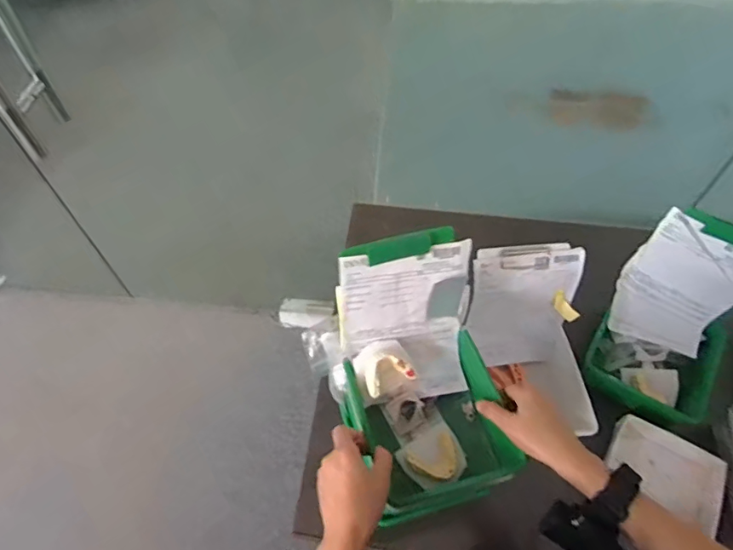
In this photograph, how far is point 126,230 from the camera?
1.410 m

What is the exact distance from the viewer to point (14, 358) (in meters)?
1.830

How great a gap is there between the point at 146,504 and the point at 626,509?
136.2 centimetres

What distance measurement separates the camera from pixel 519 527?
824 mm

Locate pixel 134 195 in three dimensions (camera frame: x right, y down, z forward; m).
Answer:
(-0.668, -0.229, 1.359)

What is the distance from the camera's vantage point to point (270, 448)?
59.49 inches

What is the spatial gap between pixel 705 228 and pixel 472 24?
7.007 feet

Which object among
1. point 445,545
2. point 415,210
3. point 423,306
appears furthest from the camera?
point 415,210

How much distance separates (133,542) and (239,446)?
0.388 meters

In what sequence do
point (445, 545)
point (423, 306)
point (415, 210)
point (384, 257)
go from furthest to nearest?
1. point (415, 210)
2. point (445, 545)
3. point (423, 306)
4. point (384, 257)

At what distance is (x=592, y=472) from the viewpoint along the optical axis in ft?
1.579

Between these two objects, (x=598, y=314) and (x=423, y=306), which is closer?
(x=423, y=306)

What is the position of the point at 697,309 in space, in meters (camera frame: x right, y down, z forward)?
(0.488, 0.051, 0.763)

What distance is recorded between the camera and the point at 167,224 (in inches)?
57.65

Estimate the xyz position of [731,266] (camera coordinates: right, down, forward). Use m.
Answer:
(0.500, -0.011, 0.712)

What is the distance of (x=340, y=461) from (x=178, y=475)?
1.160 meters

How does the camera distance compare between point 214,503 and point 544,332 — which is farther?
point 214,503

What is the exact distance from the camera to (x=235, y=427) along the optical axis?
4.869 feet

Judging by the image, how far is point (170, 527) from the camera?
1.390 metres

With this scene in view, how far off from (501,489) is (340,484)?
0.473m

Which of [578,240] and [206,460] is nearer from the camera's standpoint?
[578,240]

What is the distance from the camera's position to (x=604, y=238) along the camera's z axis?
0.991 m

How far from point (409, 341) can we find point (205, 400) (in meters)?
1.062
